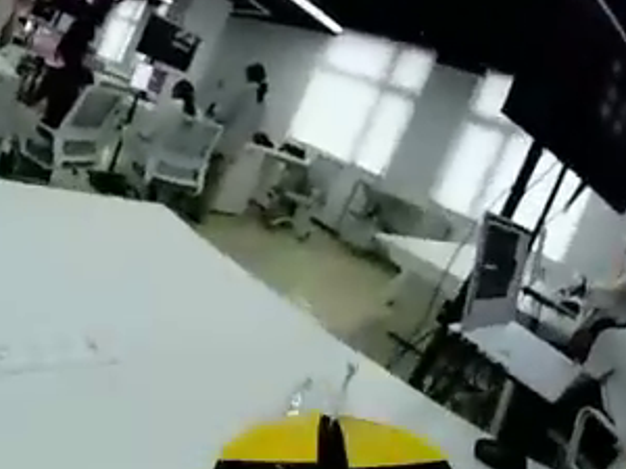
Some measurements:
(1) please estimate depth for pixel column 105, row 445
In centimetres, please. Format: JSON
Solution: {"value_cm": 37}
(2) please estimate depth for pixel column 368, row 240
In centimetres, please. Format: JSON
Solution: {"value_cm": 507}
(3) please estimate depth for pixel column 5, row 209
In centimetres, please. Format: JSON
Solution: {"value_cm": 70}
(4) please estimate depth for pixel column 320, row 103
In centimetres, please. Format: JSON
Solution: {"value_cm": 567}
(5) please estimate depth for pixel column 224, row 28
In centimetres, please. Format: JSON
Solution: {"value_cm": 636}
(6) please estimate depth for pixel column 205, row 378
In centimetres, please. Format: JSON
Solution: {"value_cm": 56}
